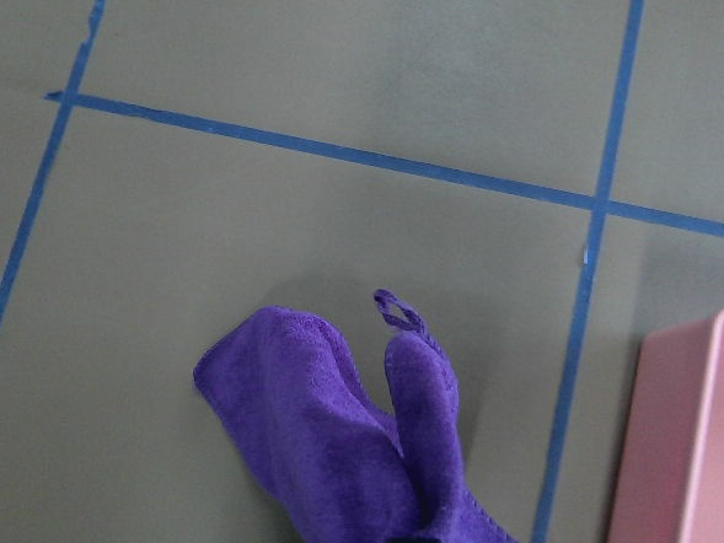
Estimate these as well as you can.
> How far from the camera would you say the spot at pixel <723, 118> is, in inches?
16.0 inches.
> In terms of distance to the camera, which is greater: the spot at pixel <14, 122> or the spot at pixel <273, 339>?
The spot at pixel <14, 122>.
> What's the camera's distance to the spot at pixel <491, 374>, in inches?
15.3 inches.
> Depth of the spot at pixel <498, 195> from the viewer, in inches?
15.9 inches.
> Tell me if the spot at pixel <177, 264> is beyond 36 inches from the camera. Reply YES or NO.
NO.
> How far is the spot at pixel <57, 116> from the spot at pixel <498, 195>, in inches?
13.1 inches.
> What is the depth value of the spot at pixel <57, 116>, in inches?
16.7 inches.
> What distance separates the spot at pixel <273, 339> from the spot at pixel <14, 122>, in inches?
10.7 inches.
